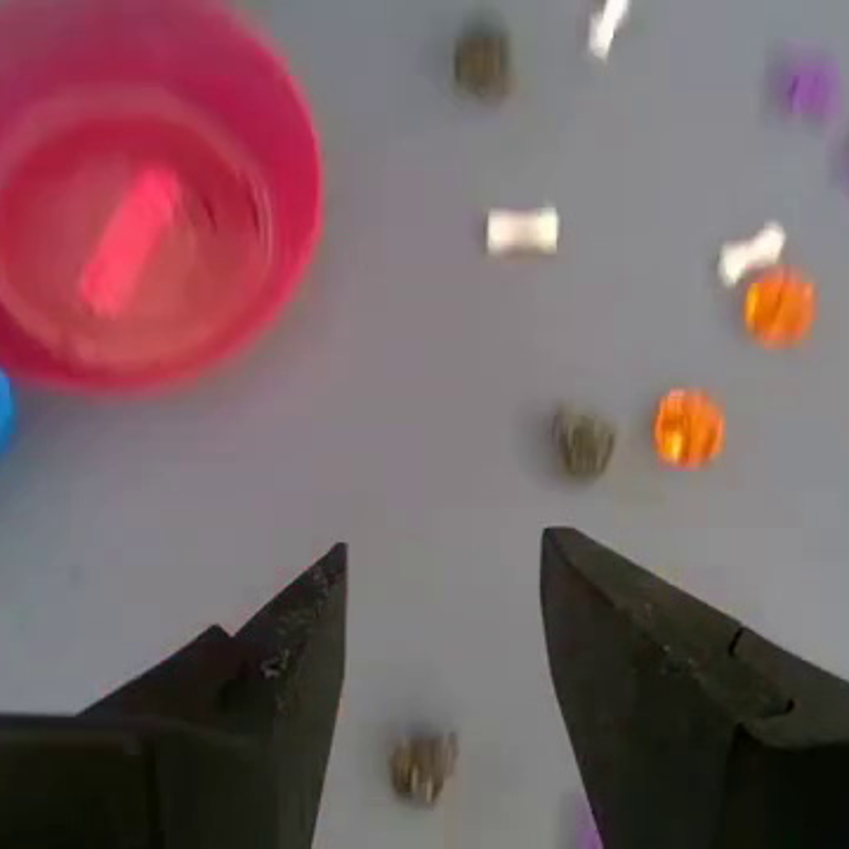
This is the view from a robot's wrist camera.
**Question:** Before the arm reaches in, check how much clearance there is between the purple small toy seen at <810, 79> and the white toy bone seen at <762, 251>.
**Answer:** 4.4 centimeters.

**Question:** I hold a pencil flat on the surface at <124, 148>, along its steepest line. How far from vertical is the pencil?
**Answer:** 87 deg.

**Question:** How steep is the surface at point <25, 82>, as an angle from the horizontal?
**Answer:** 68 deg.

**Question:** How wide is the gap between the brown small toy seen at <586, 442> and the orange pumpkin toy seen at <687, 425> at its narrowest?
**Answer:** 1.5 centimeters.

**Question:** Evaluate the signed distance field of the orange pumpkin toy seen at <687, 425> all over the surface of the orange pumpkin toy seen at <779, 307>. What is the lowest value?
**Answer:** 2.8 centimeters.

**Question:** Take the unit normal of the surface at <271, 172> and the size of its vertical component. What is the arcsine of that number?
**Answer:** 22 deg.

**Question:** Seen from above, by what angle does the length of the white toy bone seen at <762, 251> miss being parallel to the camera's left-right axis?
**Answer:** 30 deg.

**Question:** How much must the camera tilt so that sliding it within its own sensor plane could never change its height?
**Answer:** 15 deg.

